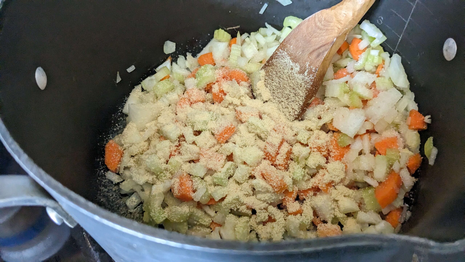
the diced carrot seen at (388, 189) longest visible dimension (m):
0.020
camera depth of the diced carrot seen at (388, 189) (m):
0.197
